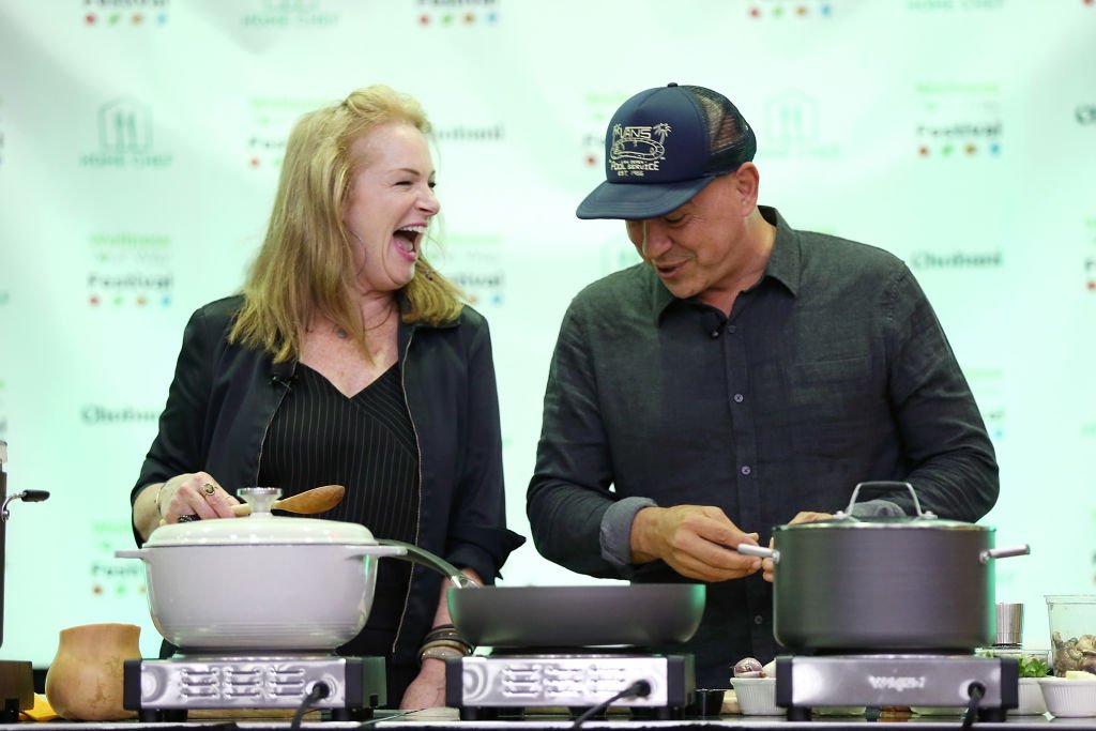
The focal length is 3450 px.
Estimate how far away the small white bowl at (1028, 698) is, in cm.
437.3
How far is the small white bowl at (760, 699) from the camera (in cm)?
436.4
